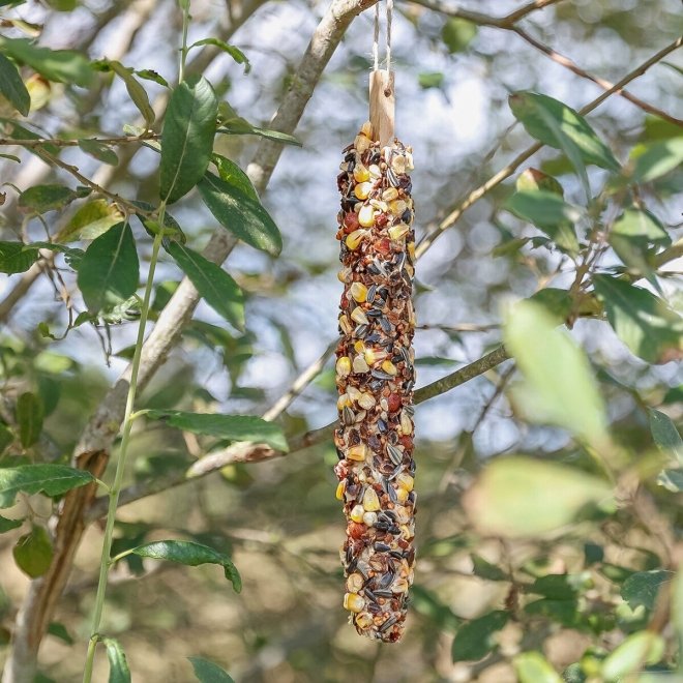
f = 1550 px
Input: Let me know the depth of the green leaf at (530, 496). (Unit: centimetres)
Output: 48.3
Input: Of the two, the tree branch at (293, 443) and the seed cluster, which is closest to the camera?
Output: seed cluster
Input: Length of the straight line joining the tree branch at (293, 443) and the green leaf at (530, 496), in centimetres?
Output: 41.7
